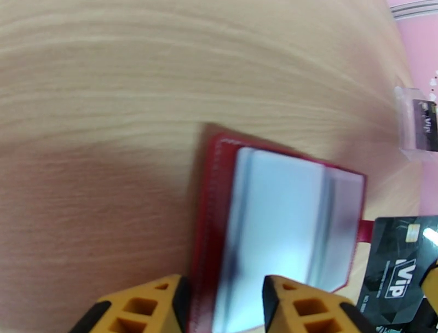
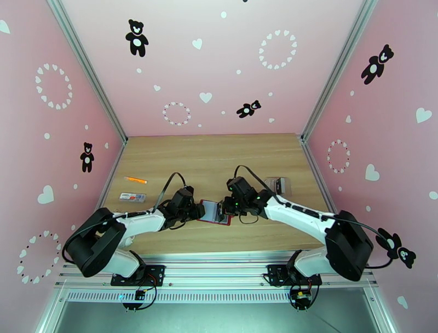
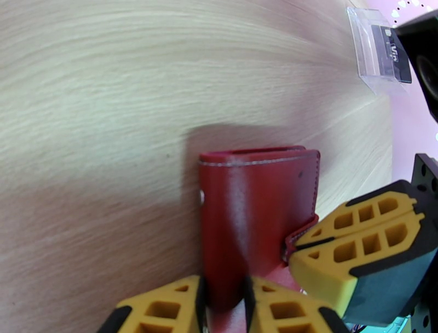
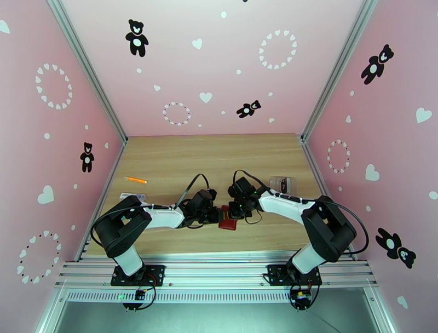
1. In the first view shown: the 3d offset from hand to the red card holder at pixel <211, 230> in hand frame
Left: 0.6 centimetres, then up: 1.9 centimetres, then forward: 1.4 centimetres.
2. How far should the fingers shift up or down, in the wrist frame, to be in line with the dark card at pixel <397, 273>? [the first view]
Down: 2.6 centimetres.
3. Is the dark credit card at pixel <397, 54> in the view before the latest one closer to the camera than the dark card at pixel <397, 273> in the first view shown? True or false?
False.
